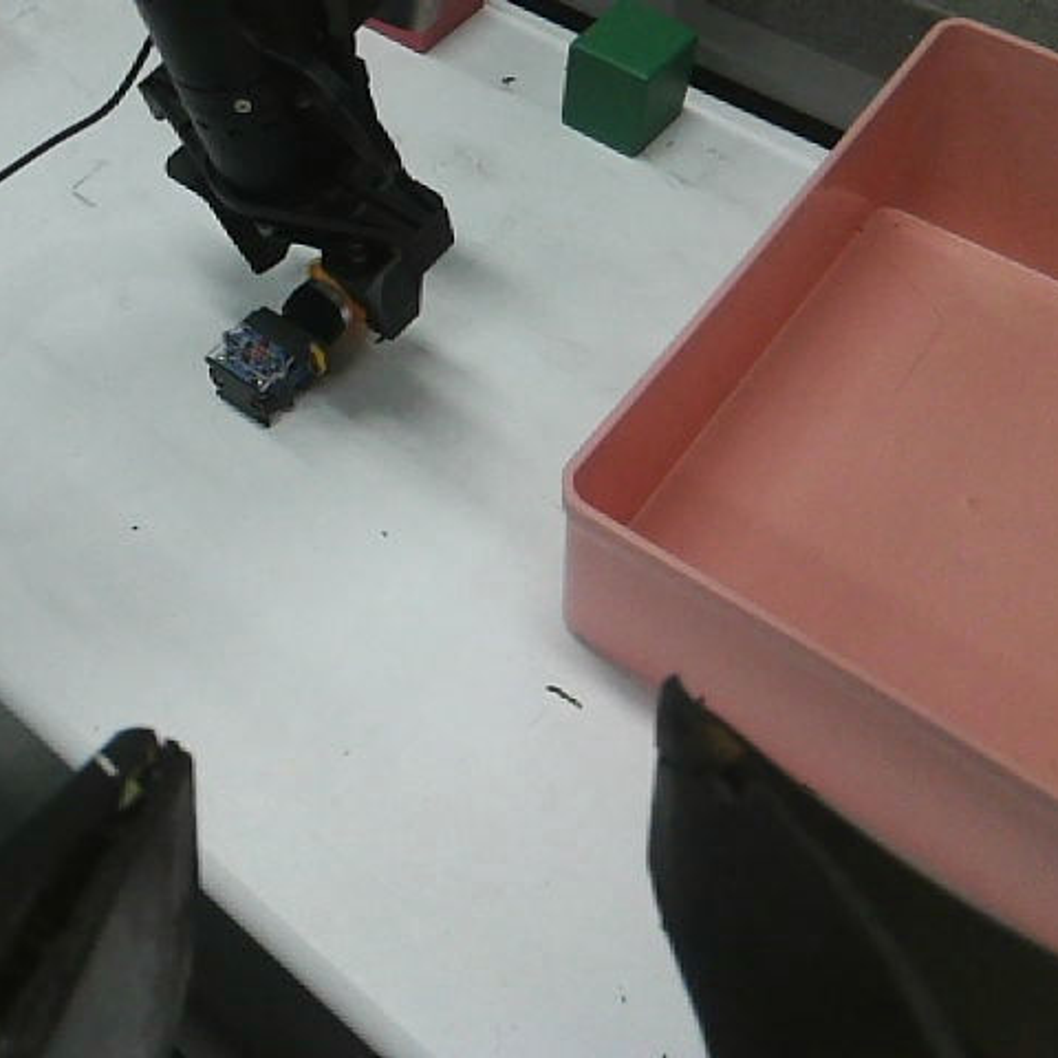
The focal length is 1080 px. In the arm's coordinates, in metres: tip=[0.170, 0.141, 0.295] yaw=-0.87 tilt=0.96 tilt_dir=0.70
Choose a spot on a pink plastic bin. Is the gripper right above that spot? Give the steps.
Pink plastic bin: at (838, 508)
Spot straight below the gripper: below the image
Gap right in the image ≈ 0.178 m
Gap up in the image ≈ 0.214 m
Image right, in the arm's axes = (cos(yaw), sin(yaw)) = (cos(-0.87), sin(-0.87)) = (0.645, -0.764)
Image up, in the arm's axes = (-sin(yaw), cos(yaw)) = (0.764, 0.645)
Move = gap right · image right + gap up · image up = 0.178 · (0.645, -0.764) + 0.214 · (0.764, 0.645) = (0.278, 0.002) m
Goal = tip + move = (0.170, 0.141) + (0.278, 0.002) = (0.448, 0.143) m
Distance to move = √(0.278² + 0.002²) = 0.278 m
Lined up (within 0.02 m)? 0.278 ≥ 0.02, so no
